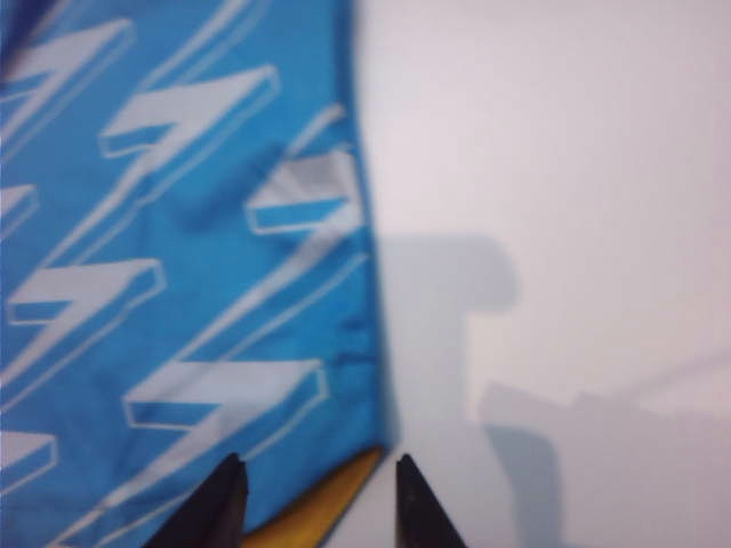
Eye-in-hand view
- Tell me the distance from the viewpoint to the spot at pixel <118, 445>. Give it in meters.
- Approx. 0.211m
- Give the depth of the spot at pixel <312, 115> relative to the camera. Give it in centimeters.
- Approx. 19.1cm
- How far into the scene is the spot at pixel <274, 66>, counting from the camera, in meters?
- Approx. 0.202m
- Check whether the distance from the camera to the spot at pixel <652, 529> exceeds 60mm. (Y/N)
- Y
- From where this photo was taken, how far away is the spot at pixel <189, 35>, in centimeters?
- Approx. 22.4cm
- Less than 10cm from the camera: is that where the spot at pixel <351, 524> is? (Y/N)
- N
